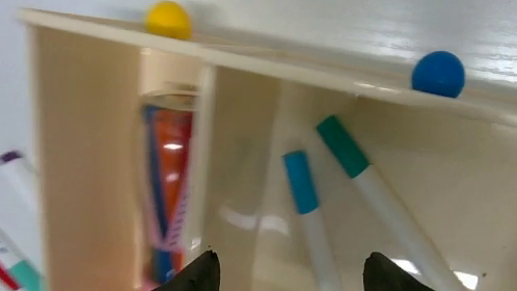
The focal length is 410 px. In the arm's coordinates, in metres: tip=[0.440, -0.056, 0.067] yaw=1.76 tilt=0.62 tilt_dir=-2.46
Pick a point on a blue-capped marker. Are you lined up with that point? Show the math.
Blue-capped marker: pixel (297, 167)
Going straight down, the gripper lands at: (334, 204)
Offset right in the image ~ -0.018 m
Offset up in the image ~ 0.020 m
Image right, in the arm's axes = (cos(yaw), sin(yaw)) = (cos(1.76), sin(1.76)) = (-0.188, 0.982)
Image up, in the arm's axes = (-sin(yaw), cos(yaw)) = (-0.982, -0.188)
Move = offset right * image right + offset up * image up = -0.018 * (-0.188, 0.982) + 0.020 * (-0.982, -0.188) = (-0.016, -0.021) m
Target = tip + move = (0.440, -0.056) + (-0.016, -0.021) = (0.424, -0.077) m
Length of the move = sqrt((-0.016)**2 + (-0.021)**2) = 0.026 m
Lined up (within 0.02 m)? 0.026 >= 0.02, so no
